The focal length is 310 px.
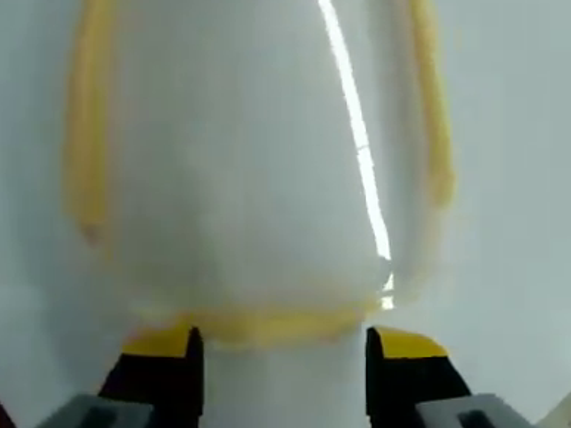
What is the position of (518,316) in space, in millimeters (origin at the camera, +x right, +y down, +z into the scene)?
(147, 68, 148)

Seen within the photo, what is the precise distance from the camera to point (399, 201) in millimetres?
127

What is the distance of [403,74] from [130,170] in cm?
12.3

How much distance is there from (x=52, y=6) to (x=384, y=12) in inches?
6.48

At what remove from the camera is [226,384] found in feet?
0.424

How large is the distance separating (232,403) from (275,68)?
0.154 m

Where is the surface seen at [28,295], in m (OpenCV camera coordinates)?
(-0.128, 0.043, 0.112)

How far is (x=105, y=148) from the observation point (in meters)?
0.109

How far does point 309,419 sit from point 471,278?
11.2cm

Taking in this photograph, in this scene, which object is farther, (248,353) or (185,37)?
(248,353)

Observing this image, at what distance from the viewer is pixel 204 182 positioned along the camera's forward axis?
0.116m

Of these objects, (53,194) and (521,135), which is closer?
(53,194)

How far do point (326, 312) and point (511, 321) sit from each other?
126 mm

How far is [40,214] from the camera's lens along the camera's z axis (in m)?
0.108

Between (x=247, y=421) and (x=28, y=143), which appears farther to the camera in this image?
(x=247, y=421)

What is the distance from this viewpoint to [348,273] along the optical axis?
12.8cm

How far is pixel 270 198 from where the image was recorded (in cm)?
12.0

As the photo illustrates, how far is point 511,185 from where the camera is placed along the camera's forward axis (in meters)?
0.136

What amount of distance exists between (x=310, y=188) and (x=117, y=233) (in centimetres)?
8.1

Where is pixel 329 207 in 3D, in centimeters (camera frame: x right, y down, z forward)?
(1.8, -0.3, 12.4)

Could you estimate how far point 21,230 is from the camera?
108mm
